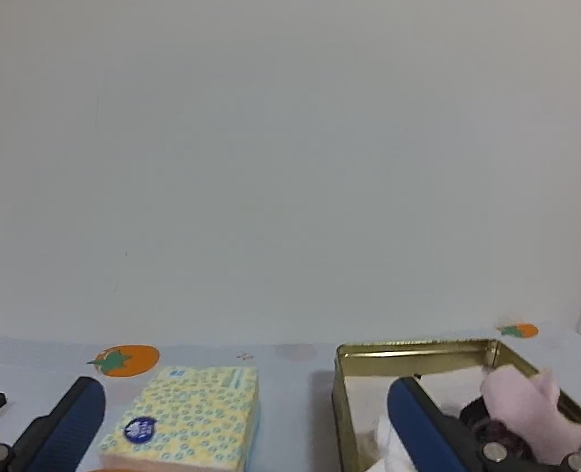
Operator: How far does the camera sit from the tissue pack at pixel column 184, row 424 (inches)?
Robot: 7 inches
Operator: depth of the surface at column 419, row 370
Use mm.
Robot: 331 millimeters
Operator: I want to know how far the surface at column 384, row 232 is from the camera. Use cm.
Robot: 45 centimeters
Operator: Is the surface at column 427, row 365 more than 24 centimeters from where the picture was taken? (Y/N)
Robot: Y
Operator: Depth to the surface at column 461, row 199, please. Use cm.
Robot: 46 centimeters
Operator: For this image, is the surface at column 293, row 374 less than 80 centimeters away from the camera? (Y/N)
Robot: Y
